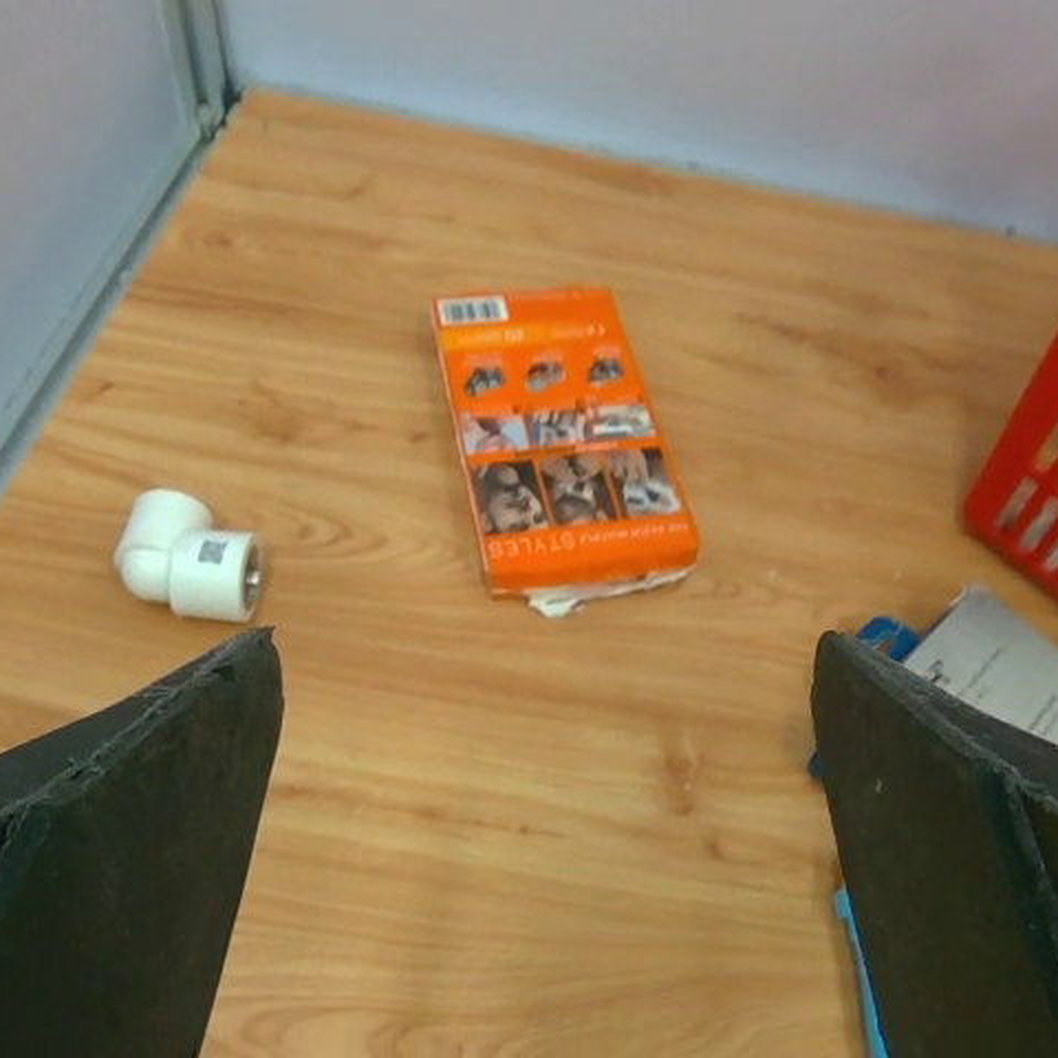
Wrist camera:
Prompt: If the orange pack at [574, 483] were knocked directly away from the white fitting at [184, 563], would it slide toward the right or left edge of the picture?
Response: right

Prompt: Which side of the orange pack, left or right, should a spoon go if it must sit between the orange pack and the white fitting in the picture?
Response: left

